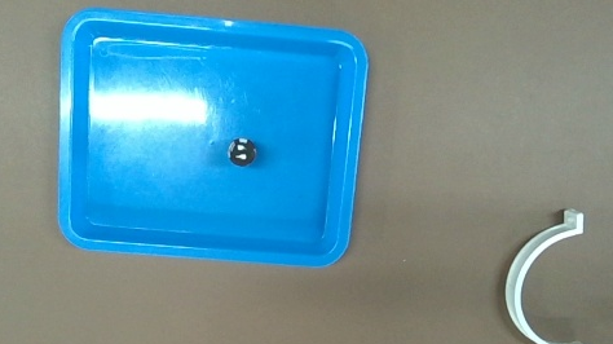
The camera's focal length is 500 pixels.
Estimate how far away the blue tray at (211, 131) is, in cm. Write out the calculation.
Physical size ≈ 33.4 cm
Opposite edges: (60, 127), (358, 150)
Apparent size = √((358 − 60)² + (150 − 127)²) = 299 px
Depth = focal length × physical size ÷ apparent size = 500 × 33.4 ÷ 299 = 55.9 cm
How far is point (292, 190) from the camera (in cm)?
59.7
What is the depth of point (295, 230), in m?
0.605
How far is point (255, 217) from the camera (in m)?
0.601
